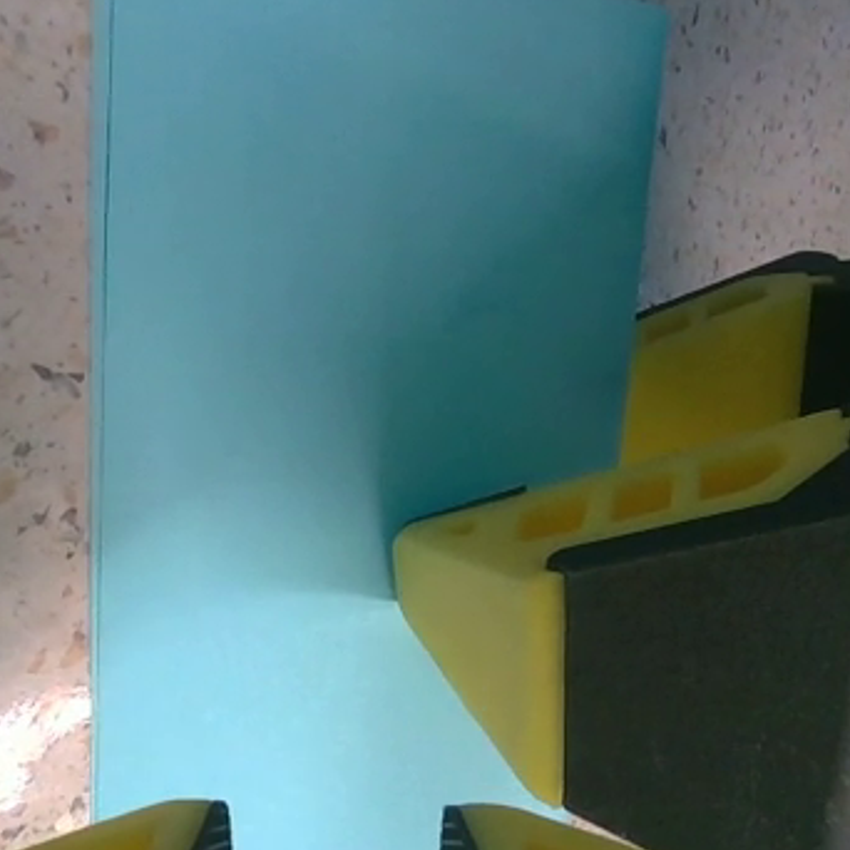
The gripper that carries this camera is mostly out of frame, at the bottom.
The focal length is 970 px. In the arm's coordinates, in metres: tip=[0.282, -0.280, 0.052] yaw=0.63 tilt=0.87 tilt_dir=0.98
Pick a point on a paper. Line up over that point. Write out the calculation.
Paper: at (376, 182)
Spot straight below the gripper: (88, 717)
Offset right in the image: about 0.049 m
Offset up in the image: about 0.068 m
Image right, in the arm's axes = (cos(yaw), sin(yaw)) = (cos(0.63), sin(0.63)) = (0.808, 0.589)
Image up, in the arm's axes = (-sin(yaw), cos(yaw)) = (-0.589, 0.808)
Move = offset right * image right + offset up * image up = 0.049 * (0.808, 0.589) + 0.068 * (-0.589, 0.808) = (0.000, 0.084) m
Target = tip + move = (0.282, -0.280) + (0.000, 0.084) = (0.282, -0.196) m
Distance to move = sqrt(0.000^2 + 0.084^2) = 0.084 m
Lined up before the move (within 0.02 m)? 0.084 >= 0.02, so no
